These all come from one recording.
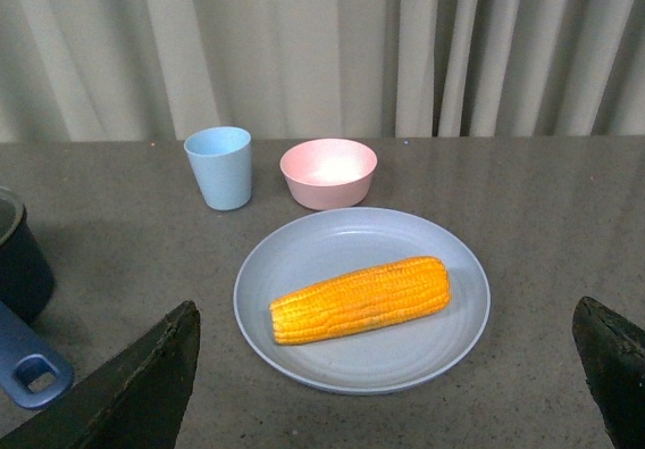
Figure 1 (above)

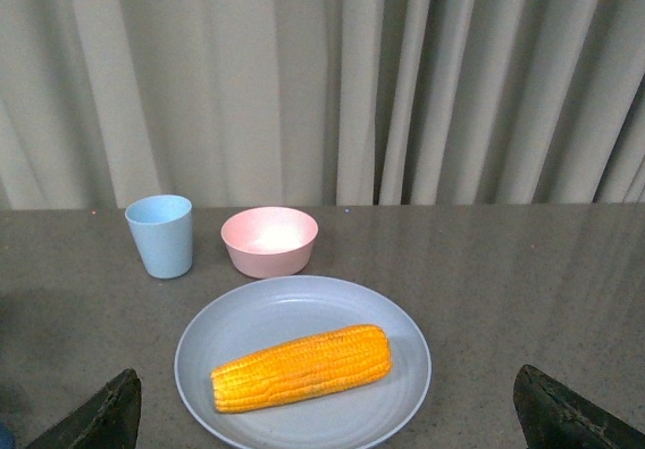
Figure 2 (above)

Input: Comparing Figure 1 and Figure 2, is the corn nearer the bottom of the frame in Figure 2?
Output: yes
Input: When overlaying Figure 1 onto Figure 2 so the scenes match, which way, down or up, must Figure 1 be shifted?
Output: down
